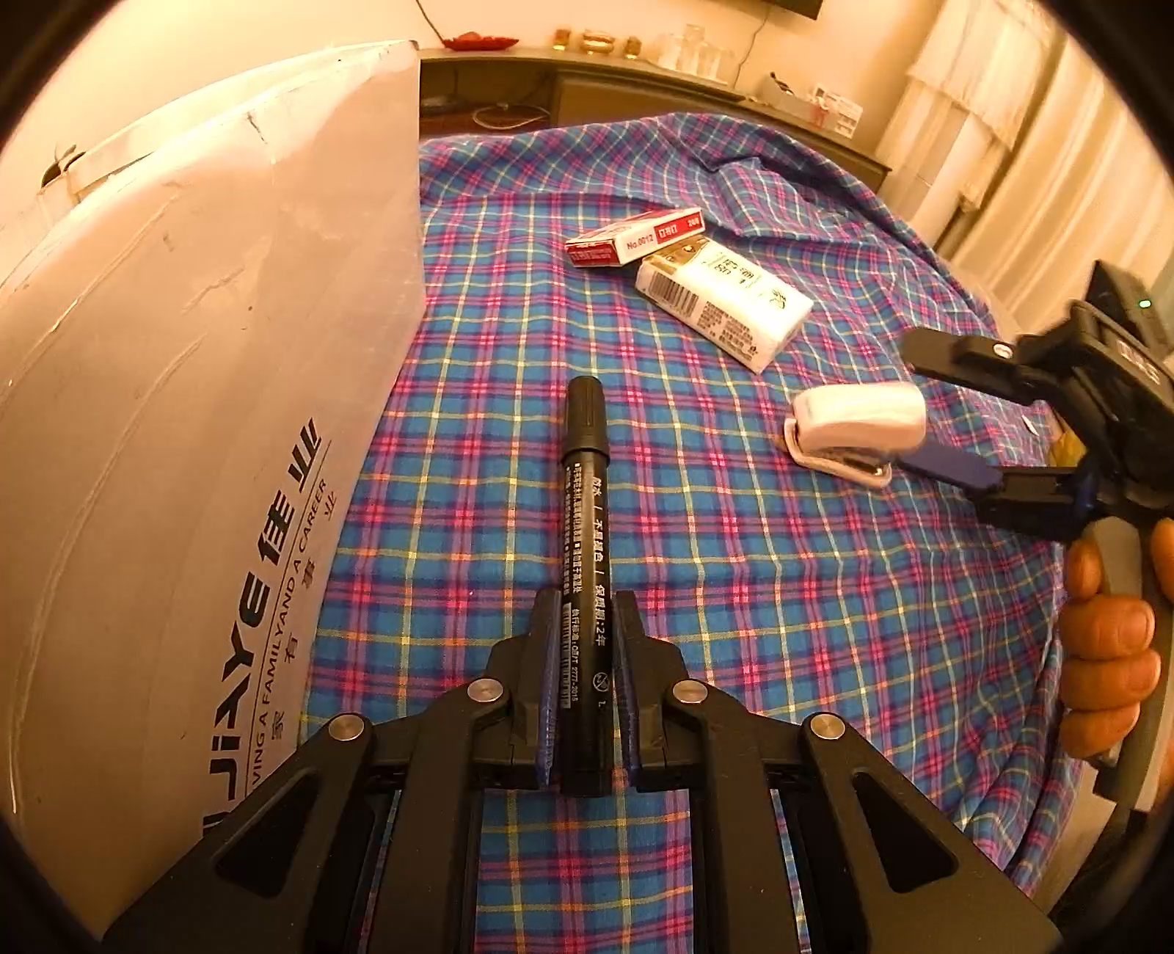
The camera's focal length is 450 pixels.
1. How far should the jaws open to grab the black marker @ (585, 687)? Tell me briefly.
Approximately 0.013 metres.
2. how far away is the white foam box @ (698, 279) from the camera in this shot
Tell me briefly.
It's roughly 0.183 metres from the lens.
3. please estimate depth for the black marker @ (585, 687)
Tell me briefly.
I'd say 0.105 metres.
